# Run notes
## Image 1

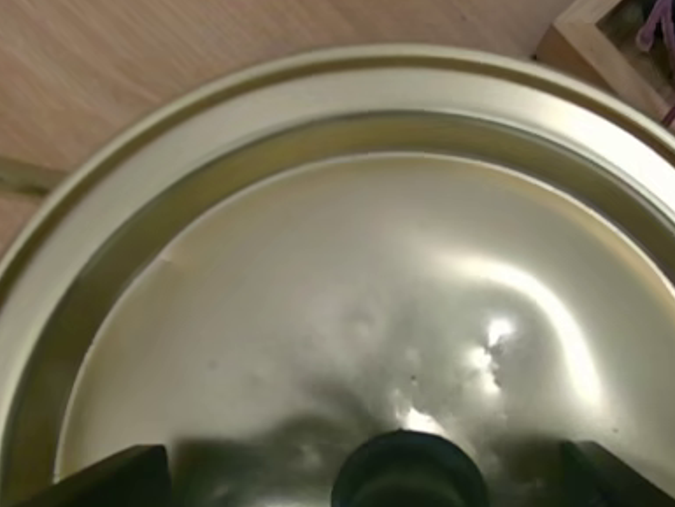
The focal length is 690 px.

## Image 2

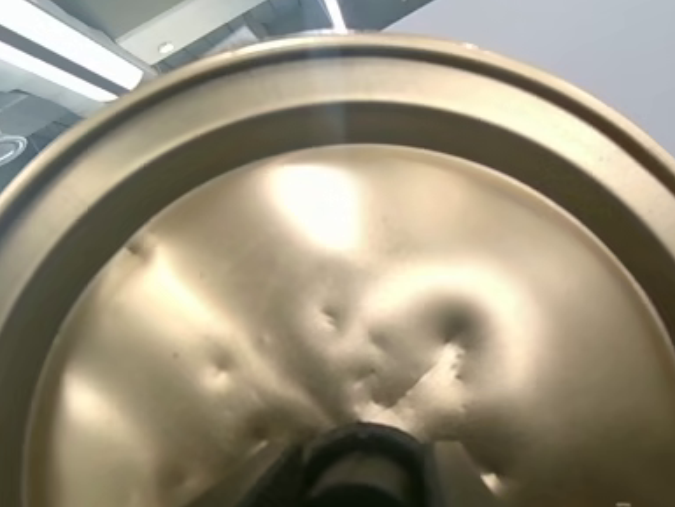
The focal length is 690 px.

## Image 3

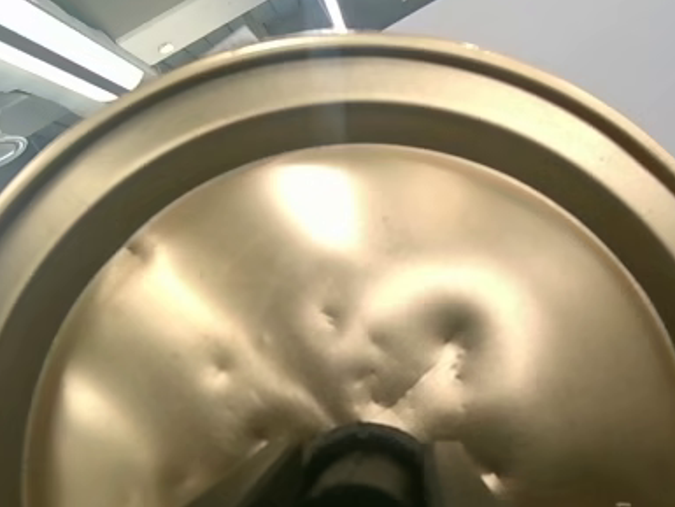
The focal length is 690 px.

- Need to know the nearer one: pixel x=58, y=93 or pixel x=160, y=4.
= pixel x=160, y=4
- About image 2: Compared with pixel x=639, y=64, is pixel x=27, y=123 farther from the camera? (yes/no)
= Yes.
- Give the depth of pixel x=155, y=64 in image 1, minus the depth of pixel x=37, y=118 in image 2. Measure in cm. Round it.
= -258
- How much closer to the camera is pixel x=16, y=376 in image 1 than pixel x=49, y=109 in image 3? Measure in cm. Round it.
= 266
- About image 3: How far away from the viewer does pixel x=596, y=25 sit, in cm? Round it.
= 30
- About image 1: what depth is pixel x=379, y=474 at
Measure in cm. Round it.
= 10
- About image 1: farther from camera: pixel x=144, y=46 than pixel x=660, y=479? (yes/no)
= Yes.
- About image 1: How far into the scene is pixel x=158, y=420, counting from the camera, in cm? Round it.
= 13
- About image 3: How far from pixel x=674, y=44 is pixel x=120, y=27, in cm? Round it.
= 229
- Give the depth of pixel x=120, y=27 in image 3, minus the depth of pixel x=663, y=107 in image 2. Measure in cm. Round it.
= 204
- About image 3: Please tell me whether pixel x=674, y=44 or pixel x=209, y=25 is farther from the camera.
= pixel x=209, y=25
